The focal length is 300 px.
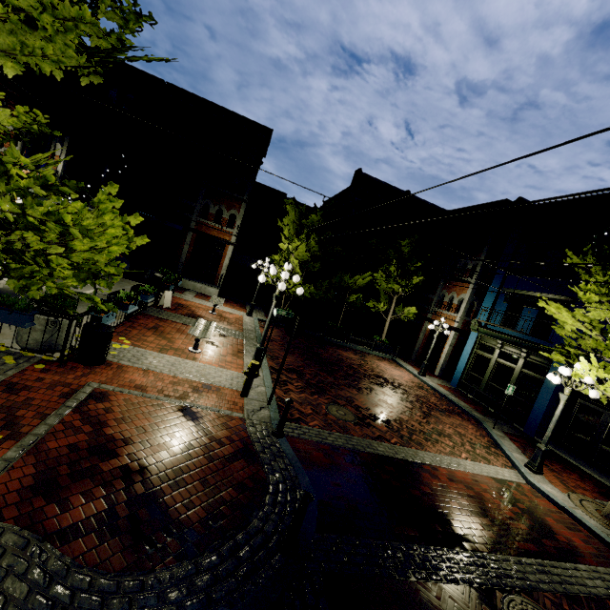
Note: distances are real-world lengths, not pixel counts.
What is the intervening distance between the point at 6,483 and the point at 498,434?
47.3 feet

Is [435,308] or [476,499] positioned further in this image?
[435,308]

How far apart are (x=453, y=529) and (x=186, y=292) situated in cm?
1770

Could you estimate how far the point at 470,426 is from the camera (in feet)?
40.6

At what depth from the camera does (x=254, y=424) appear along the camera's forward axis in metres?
6.84

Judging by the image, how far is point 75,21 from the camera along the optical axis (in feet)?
8.99

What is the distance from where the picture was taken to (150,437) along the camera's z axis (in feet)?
17.4

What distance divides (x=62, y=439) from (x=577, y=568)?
9576 mm

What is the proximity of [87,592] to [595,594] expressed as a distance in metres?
8.01

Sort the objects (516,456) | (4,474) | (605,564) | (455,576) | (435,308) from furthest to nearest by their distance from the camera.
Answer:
(435,308)
(516,456)
(605,564)
(455,576)
(4,474)

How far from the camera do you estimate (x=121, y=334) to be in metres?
9.36

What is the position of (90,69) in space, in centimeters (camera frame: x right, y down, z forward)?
(-220, -241, 312)

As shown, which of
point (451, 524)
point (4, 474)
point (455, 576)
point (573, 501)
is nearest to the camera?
point (4, 474)

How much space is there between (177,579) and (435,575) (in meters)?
3.78

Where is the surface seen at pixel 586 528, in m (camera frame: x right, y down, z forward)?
(6.86, 5.44, 7.43)

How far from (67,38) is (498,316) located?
19.7 metres

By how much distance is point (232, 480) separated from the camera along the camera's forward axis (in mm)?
5125

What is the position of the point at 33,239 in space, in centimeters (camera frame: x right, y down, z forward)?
(-275, -66, 310)

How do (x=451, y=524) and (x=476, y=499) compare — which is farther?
(x=476, y=499)

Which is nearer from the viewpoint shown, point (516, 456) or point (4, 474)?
point (4, 474)

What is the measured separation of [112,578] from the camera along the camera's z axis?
321cm

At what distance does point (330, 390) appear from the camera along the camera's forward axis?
11.0m

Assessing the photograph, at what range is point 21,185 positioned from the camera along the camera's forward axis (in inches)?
92.7
